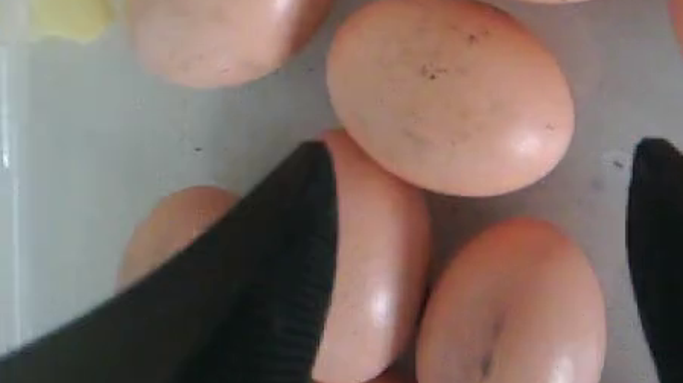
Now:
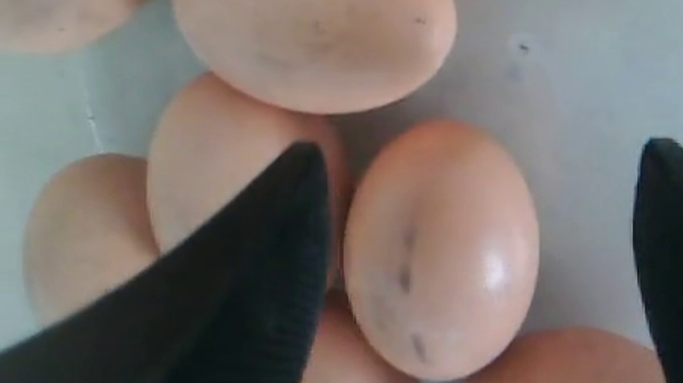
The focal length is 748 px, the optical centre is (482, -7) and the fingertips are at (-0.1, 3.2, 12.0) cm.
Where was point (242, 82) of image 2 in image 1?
[375, 150]
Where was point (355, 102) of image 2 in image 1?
[472, 188]
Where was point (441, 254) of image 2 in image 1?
[522, 348]
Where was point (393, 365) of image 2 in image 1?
out of view
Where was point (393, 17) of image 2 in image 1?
[529, 119]
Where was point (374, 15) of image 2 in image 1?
[514, 115]
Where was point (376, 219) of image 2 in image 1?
[465, 303]
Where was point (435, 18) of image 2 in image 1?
[562, 127]
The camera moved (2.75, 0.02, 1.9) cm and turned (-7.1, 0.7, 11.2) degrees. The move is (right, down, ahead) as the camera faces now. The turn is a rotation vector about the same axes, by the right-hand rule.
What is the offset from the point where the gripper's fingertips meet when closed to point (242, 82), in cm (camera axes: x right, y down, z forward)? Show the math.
Match in image 1: (375, 150)
Lens distortion: small
Corrected for the turn = (375, 150) rotated by (7.1, -0.7, -11.2) degrees = (391, 74)
Parallax in x = 391 - 242 = 149 px
Pixels from centre = 391 - 482 = -91 px
Depth = (focal length · move right - pixels from centre · move ahead) / parallax = (748 · 2.75 - (-91) · 1.9) / 149 = (2057 - (-172.9)) / 149 = 2229.9 / 149 = 15.0 cm
Right of the camera = (x - centre x) · depth / focal length = (242 - 482) · 15.0 / 748 = -4.8 cm
Down from the camera = (y - centre y) · depth / focal length = (82 - (-7)) · 15.0 / 748 = 1.8 cm
From the fingertips = (right, down, depth) - fingertips = (-4.8, 1.8, 15.0) - (-0.1, 3.2, 12.0) = (-4.7, -1.4, 3.0) cm
Between the fingers? no
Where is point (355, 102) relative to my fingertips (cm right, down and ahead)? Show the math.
Match in image 1: (472, 188)
Lens distortion: small
Corrected for the turn = (472, 188) rotated by (7.1, -0.7, -11.2) degrees = (492, 91)
Parallax in x = 492 - 355 = 137 px
Pixels from centre = 492 - 482 = 10 px
Depth = (focal length · move right - pixels from centre · move ahead) / parallax = (748 · 2.75 - 10 · 1.9) / 137 = (2057 - 19) / 137 = 2038 / 137 = 14.9 cm
Right of the camera = (x - centre x) · depth / focal length = (355 - 482) · 14.9 / 748 = -2.5 cm
Down from the camera = (y - centre y) · depth / focal length = (102 - (-7)) · 14.9 / 748 = 2.2 cm
From the fingertips = (right, down, depth) - fingertips = (-2.5, 2.2, 14.9) - (-0.1, 3.2, 12.0) = (-2.4, -1.0, 2.9) cm
Between the fingers? no
